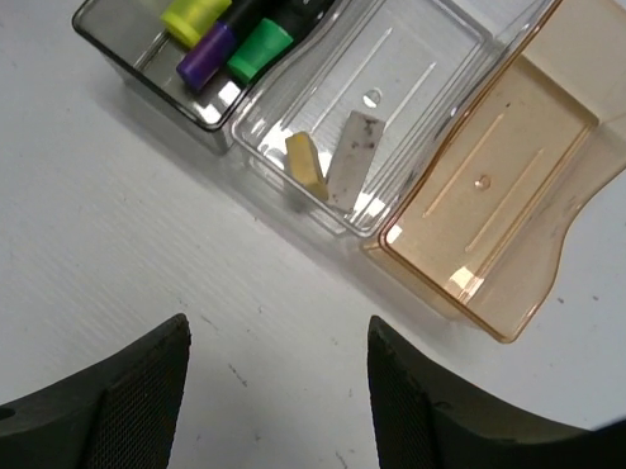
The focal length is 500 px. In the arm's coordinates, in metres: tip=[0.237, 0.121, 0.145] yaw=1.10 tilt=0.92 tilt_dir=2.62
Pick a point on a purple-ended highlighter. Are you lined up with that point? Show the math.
Purple-ended highlighter: pixel (254, 4)
Going straight down, the gripper lands at: (271, 308)
Gap right in the picture ≈ -0.012 m
Gap up in the picture ≈ 0.159 m
Picture right, in the arm's axes = (cos(yaw), sin(yaw)) = (cos(1.10), sin(1.10)) = (0.454, 0.891)
Picture up, in the arm's axes = (-sin(yaw), cos(yaw)) = (-0.891, 0.454)
Move = gap right · picture right + gap up · picture up = -0.012 · (0.454, 0.891) + 0.159 · (-0.891, 0.454) = (-0.147, 0.061) m
New position = tip + move = (0.237, 0.121) + (-0.147, 0.061) = (0.090, 0.182) m
Length of the move = √((-0.147)² + 0.061²) = 0.159 m
Lined up (within 0.02 m)? 0.159 ≥ 0.02, so no
